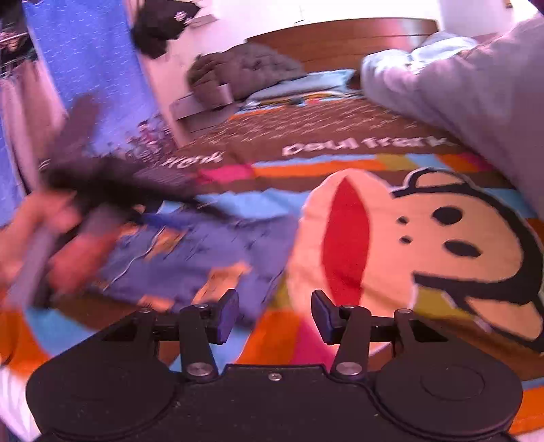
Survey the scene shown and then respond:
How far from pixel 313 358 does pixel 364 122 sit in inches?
28.30

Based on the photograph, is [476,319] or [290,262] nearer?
[476,319]

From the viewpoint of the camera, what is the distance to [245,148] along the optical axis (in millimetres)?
670

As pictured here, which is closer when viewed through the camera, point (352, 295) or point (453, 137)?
point (352, 295)

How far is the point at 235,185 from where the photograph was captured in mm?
463

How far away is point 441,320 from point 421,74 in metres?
0.71

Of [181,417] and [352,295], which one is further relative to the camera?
[352,295]

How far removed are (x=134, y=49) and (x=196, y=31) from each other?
885 mm

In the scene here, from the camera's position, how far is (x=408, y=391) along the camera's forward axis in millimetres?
44

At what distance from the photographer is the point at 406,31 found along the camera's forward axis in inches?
46.75

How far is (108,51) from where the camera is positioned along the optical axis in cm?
81.8

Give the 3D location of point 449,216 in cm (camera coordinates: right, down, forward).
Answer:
(21.5, -2.1, 27.0)

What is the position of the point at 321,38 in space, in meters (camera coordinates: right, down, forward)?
(0.303, -1.371, 1.393)

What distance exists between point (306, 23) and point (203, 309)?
2.06 meters

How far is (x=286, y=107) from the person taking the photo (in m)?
1.22

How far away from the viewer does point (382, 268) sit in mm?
229

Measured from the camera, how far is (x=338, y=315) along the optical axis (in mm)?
94

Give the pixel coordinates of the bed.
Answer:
(339, 163)
